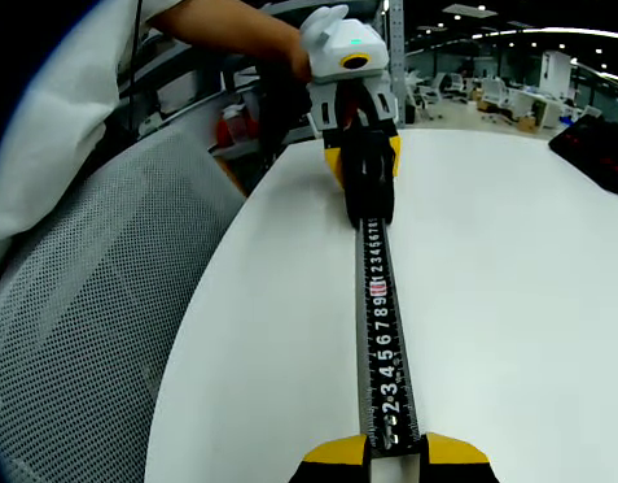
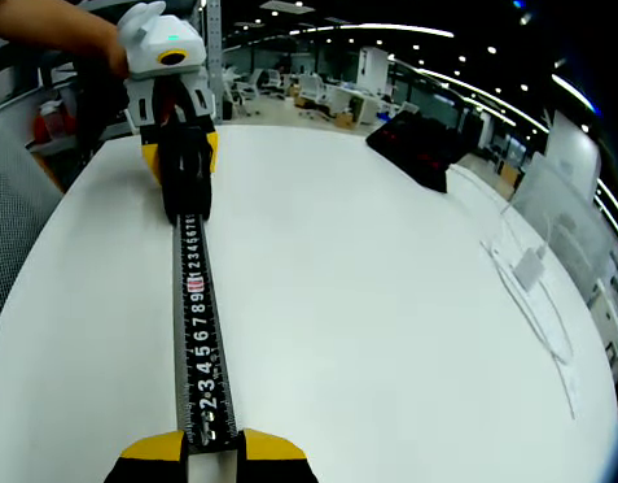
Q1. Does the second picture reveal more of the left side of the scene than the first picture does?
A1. no

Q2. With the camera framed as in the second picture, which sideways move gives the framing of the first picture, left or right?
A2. left

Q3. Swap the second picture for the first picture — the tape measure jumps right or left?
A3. right

